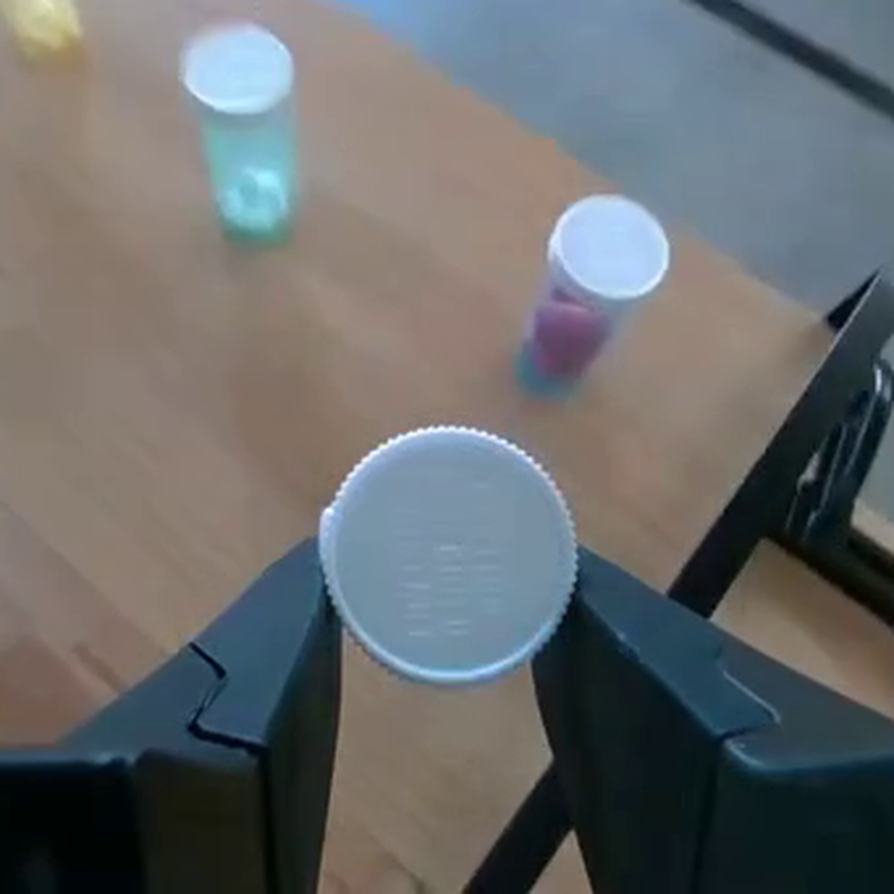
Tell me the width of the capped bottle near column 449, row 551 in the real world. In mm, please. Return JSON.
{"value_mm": 26}
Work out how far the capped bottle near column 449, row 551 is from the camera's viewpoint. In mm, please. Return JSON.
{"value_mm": 88}
